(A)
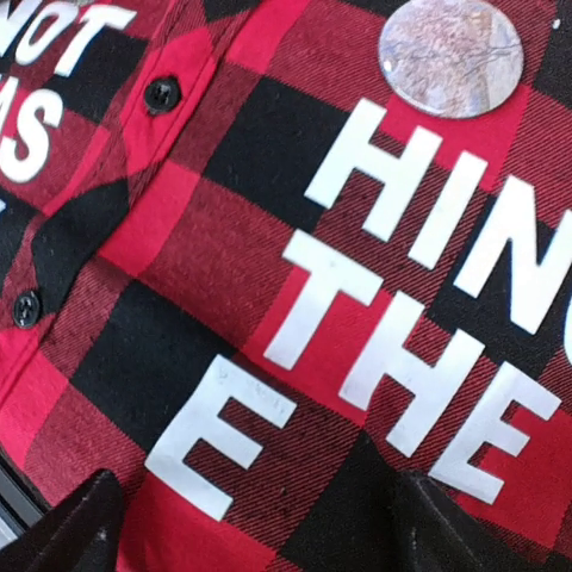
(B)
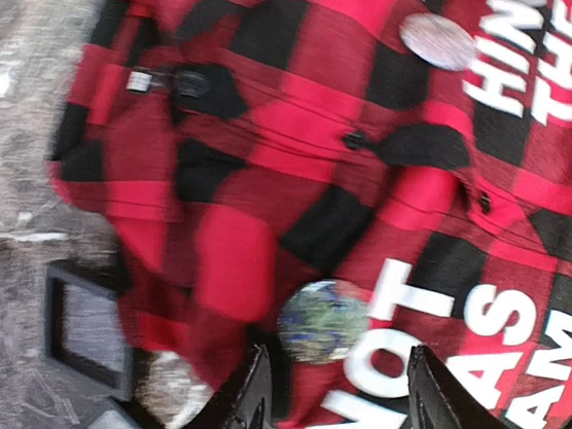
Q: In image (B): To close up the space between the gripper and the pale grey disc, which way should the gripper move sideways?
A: Right
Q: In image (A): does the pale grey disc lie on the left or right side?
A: Right
